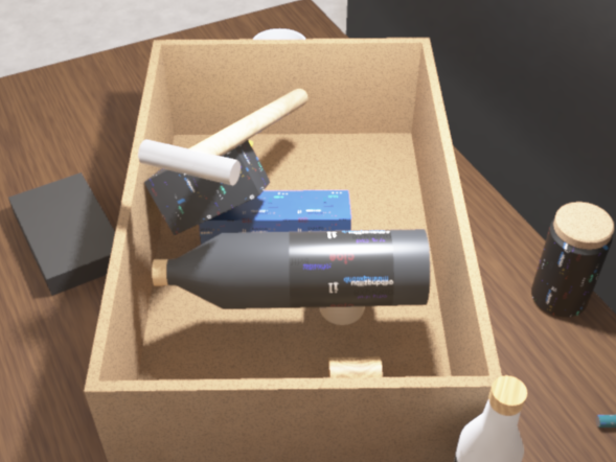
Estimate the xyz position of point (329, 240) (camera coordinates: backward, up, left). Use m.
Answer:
(-0.928, -0.011, -0.024)

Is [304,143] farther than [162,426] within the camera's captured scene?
Yes

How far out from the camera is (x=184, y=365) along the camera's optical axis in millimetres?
1011

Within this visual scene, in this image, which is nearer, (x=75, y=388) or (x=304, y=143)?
(x=75, y=388)

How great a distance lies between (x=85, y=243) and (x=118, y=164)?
0.202 metres

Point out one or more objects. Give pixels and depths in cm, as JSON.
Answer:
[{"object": "bottle", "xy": [492, 440], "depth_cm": 75.0}, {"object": "box", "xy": [205, 195], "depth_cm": 103.7}, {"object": "hammer", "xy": [220, 143], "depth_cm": 93.9}]

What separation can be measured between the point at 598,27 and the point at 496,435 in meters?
0.584

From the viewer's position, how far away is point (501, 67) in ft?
4.205

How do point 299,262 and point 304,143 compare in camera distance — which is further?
point 304,143

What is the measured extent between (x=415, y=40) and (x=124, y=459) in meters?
0.708

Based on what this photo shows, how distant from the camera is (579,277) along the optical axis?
3.302ft

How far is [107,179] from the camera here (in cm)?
125.0

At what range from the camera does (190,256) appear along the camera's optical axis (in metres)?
0.938

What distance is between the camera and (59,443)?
0.939 meters

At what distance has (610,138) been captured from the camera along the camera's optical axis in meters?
1.112

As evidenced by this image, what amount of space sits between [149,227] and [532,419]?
20.94 inches

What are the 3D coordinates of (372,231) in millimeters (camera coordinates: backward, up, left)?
(-945, -1, -74)

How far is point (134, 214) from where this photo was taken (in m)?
0.984
